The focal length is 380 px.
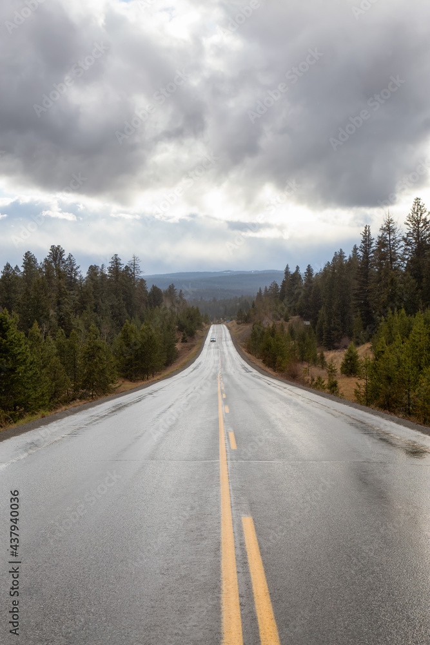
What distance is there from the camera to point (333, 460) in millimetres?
6832

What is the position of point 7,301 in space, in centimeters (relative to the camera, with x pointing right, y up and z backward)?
(-4189, 423, -7719)

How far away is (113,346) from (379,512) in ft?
185

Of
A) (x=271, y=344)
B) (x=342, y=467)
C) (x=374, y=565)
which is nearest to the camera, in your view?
(x=374, y=565)

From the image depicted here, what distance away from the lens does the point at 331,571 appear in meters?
3.25

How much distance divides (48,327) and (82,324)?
5029 millimetres

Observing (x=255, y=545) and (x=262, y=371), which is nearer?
(x=255, y=545)

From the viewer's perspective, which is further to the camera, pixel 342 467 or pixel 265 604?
pixel 342 467

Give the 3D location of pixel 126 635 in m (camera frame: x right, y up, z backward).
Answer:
(-0.58, -2.07, -2.53)

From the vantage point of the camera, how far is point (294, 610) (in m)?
2.75

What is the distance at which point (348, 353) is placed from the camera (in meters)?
44.1

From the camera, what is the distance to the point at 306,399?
16969mm

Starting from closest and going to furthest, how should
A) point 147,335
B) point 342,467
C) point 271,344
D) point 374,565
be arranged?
1. point 374,565
2. point 342,467
3. point 147,335
4. point 271,344

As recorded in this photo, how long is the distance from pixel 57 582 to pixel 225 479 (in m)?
3.06

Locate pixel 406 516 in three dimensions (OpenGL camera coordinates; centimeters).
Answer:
(219, -223, -438)

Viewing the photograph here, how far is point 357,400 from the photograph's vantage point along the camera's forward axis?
78.1ft

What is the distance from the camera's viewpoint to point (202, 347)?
75.8 m

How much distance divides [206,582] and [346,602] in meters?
1.09

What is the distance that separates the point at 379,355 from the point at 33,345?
28.9 metres

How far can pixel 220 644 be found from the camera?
2.43m

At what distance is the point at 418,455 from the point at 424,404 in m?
8.07

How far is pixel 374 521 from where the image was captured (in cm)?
425

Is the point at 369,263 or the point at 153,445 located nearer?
the point at 153,445
